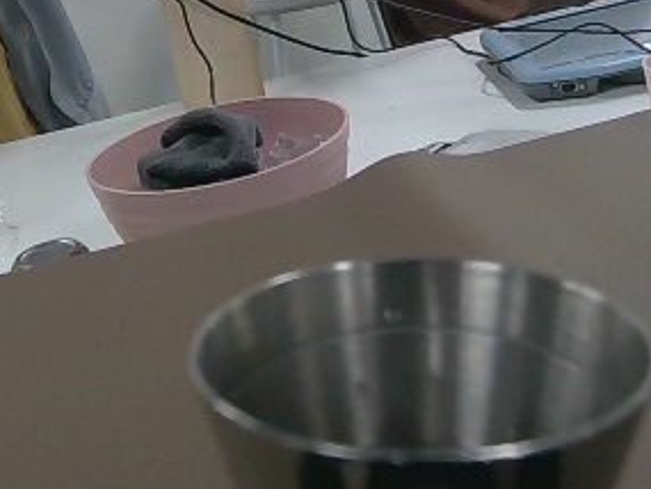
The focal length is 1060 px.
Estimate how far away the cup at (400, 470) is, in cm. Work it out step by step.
Physical size ~ 6.9 cm
Edge pixels: (229, 470), (617, 470)
Size in the image = 617 - 229 = 388 px
Depth = focal length * physical size / size in the image = 1060 * 6.9 / 388 = 18.9 cm
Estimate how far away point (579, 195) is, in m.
0.554
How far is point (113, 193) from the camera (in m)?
0.713
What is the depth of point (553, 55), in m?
1.057
